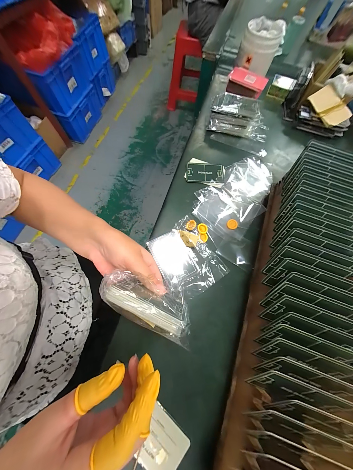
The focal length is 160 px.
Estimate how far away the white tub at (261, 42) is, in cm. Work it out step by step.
Opposite edges: (279, 19), (257, 74)
True size ≈ 16.3 cm
Size in pixels = √((279 - 257)² + (74 - 19)²) = 59 px
Distance from the camera = focal length · true size / size in pixels = 160 · 16.3 / 59 = 44.2 cm
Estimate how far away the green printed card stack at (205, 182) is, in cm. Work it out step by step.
Opposite edges: (187, 164), (225, 171)
True size ≈ 8.8 cm
Size in pixels = √((225 - 187)² + (171 - 164)²) = 39 px
Distance from the camera = focal length · true size / size in pixels = 160 · 8.8 / 39 = 36.1 cm
